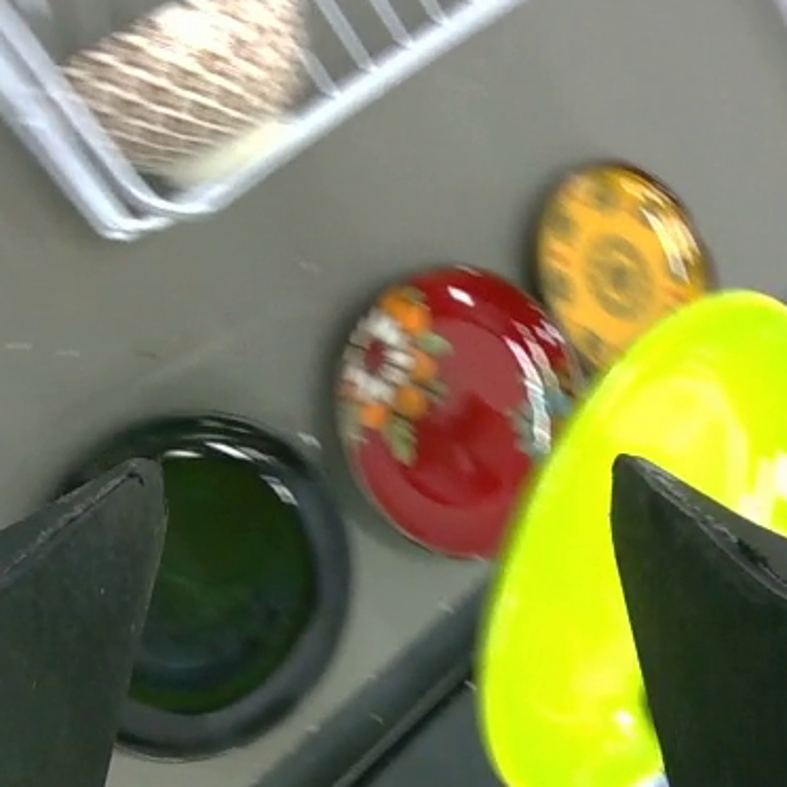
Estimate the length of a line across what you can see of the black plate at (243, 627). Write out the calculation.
Actual span ≈ 14.4 cm
Opposite edges: (186, 417), (253, 737)
Span in pixels = √((253 − 186)² + (737 − 417)²) = 327 px
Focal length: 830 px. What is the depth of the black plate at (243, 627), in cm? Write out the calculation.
Depth = focal length × actual span / span in pixels = 830 × 14.4 / 327 = 36.6 cm
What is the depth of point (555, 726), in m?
0.227
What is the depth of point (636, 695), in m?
0.249
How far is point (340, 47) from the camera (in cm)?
45.4
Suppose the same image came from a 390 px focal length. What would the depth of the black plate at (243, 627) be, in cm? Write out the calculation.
Depth = focal length × actual span / span in pixels = 390 × 14.4 / 327 = 17.2 cm
